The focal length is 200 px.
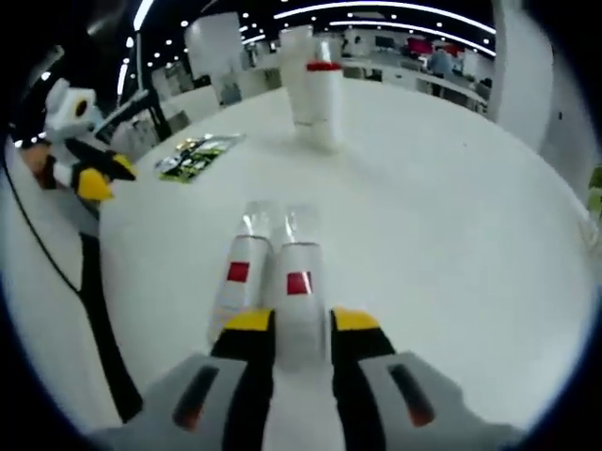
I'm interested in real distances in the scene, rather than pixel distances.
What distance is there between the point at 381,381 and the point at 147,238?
0.272 meters

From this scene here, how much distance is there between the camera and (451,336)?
98 mm

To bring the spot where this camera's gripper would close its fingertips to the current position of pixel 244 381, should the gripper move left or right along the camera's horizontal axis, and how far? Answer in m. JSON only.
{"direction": "left", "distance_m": 0.031}

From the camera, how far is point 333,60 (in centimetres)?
17.7

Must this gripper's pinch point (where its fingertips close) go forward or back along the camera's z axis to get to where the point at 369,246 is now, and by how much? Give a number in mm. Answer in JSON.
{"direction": "forward", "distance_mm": 35}

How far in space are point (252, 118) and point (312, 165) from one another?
0.304 meters

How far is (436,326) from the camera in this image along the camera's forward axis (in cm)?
10.7

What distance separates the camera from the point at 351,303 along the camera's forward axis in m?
0.131

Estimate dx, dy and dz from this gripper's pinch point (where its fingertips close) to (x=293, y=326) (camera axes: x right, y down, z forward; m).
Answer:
(-0.016, 0.000, -0.031)

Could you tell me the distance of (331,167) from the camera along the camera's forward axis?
0.248 m

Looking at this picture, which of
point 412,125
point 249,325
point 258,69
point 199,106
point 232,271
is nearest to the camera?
point 249,325

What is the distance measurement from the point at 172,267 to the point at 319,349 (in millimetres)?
160

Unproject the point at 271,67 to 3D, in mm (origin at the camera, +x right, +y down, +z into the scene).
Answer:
(-494, -2489, 2381)

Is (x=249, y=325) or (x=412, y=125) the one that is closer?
(x=249, y=325)

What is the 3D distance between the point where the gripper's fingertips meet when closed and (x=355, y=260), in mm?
49

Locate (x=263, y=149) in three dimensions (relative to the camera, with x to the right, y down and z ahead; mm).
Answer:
(-63, -121, 304)

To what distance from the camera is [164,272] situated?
6.30 inches

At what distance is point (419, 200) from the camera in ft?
0.640

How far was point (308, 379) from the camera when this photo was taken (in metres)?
0.097

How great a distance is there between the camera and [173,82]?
293.6cm

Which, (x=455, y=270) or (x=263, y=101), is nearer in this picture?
(x=455, y=270)

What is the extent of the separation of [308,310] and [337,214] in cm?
11.0

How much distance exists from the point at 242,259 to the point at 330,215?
97 millimetres

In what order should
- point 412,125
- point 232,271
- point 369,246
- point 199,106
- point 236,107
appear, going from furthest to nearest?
1. point 199,106
2. point 236,107
3. point 412,125
4. point 369,246
5. point 232,271

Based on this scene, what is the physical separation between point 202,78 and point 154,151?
387.3cm

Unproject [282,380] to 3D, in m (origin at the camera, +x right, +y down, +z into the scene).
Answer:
(-0.013, 0.102, 0.097)

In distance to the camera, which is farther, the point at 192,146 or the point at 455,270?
the point at 192,146
